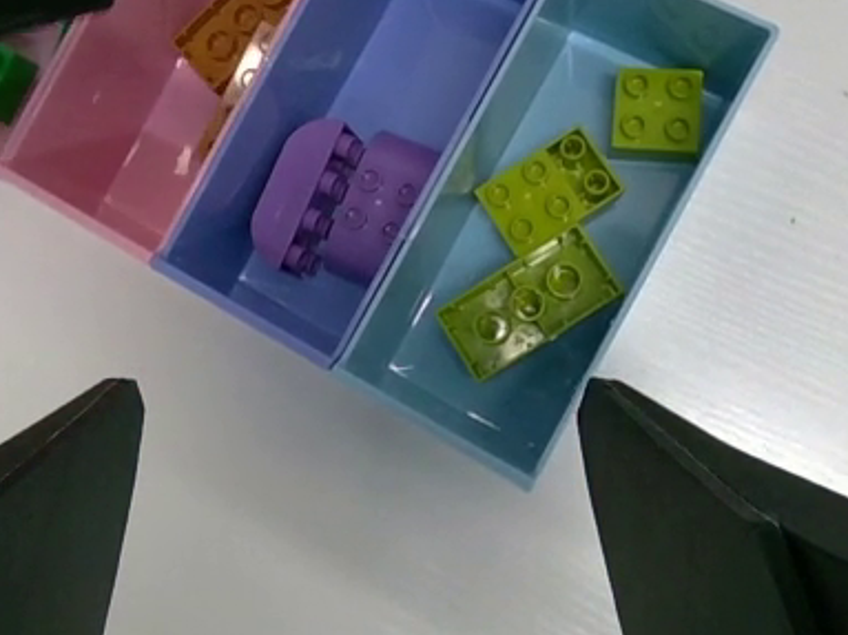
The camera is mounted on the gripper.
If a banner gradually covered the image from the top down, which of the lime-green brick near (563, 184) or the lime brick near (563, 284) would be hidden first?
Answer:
the lime-green brick
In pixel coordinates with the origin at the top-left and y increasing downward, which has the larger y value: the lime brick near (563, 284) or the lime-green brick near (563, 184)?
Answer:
the lime brick
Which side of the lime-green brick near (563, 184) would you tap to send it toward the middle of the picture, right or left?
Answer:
right
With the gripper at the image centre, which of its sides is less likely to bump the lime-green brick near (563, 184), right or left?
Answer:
left
